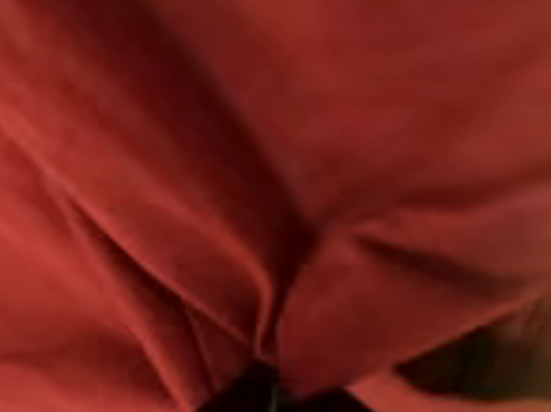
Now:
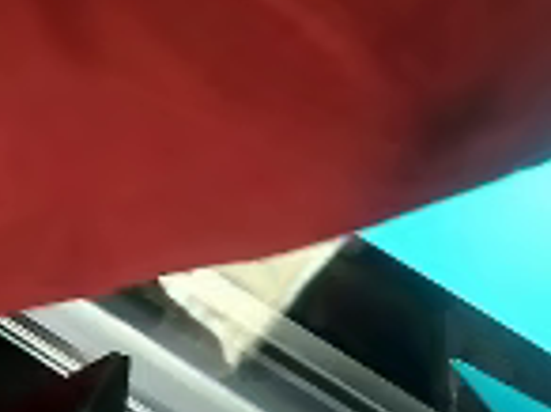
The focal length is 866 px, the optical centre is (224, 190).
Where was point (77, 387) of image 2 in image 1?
on the gripper
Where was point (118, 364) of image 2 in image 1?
on the gripper
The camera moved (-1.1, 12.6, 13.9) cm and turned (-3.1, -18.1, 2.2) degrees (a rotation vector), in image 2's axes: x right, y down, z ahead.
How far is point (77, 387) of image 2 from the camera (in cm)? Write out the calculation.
Same point in image 1: it moves with the camera, so can't triangulate
Depth by eye ≈ 14.5 cm
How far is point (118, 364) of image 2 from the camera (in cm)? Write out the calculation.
Same point in image 1: it moves with the camera, so can't triangulate
Depth by eye ≈ 16.0 cm
